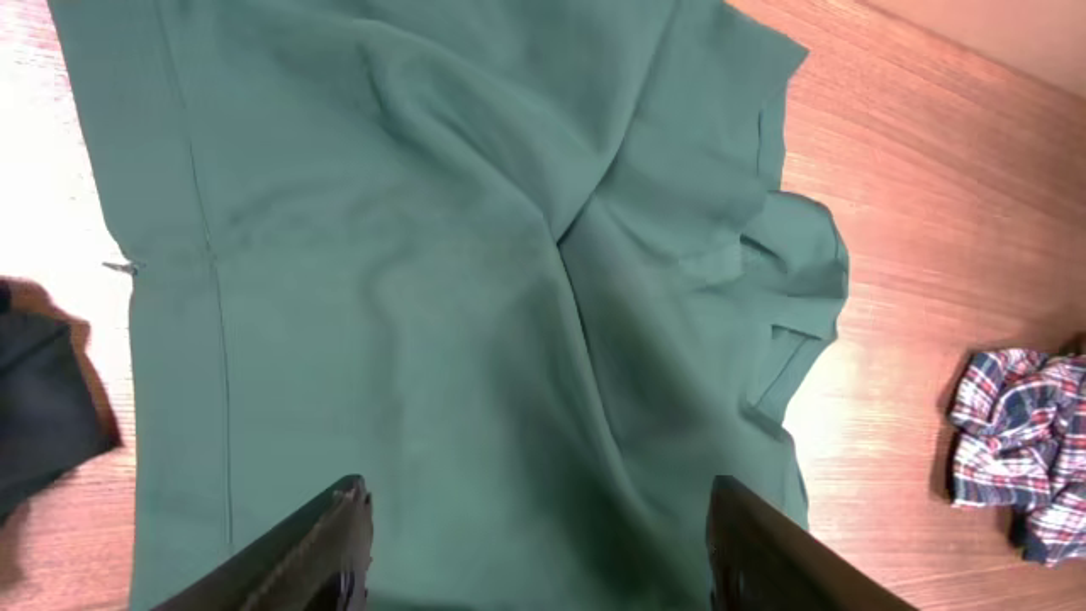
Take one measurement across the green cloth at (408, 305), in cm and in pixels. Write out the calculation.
Physical span ≈ 48.9 cm
Opposite edges: (131, 305), (840, 305)
Span in the image = 840 - 131 = 709 px
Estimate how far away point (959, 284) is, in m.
0.525
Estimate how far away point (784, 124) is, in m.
0.429
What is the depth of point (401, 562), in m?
0.317
